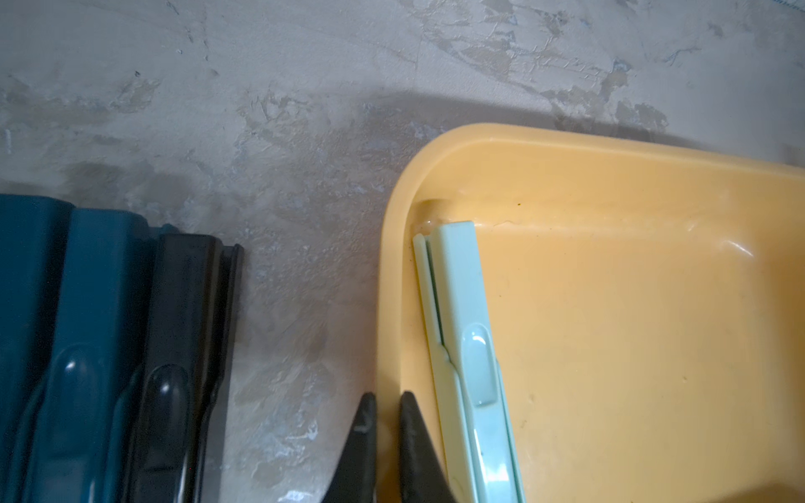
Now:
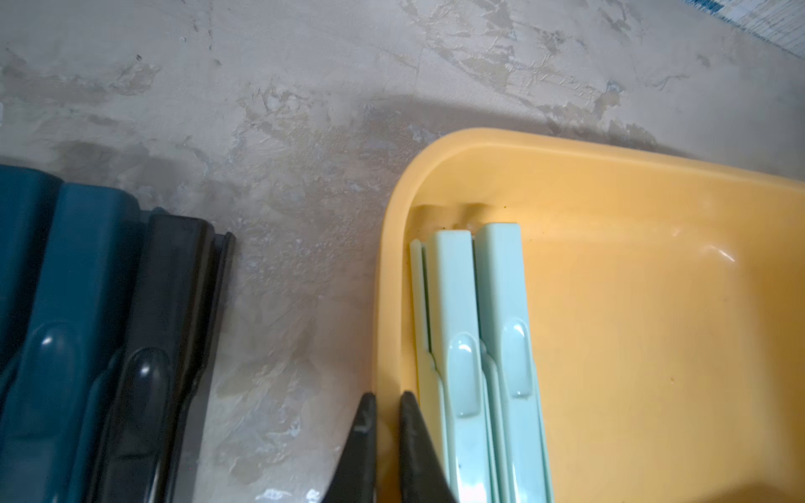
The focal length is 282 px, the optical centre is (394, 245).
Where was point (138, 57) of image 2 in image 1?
[137, 73]
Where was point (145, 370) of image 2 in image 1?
[165, 386]
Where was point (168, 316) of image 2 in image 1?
[183, 333]
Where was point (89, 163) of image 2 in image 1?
[97, 183]
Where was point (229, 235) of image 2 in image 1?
[237, 247]
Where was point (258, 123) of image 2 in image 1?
[258, 132]
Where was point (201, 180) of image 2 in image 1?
[206, 193]
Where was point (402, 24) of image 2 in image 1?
[398, 17]
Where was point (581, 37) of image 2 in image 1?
[585, 16]
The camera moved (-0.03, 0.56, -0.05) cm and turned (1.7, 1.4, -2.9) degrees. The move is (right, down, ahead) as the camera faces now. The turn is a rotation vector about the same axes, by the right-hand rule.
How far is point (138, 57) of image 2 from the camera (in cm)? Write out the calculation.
In image 1: (137, 73)
Lens distortion: small, but non-square pixels can throw off triangulation
Depth ≈ 15.1 cm
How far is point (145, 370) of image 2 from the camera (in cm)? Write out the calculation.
In image 1: (165, 386)
Lens distortion: small, but non-square pixels can throw off triangulation
Depth ≈ 10.2 cm
